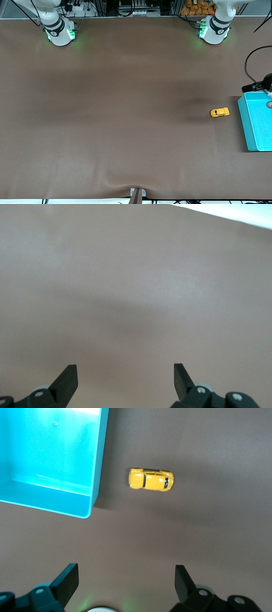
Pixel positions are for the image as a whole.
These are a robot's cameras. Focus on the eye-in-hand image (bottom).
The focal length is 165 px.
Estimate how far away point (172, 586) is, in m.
0.541
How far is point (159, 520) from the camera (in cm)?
44.5
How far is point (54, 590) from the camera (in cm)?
11.4
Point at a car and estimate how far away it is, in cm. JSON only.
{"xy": [151, 479], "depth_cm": 37.1}
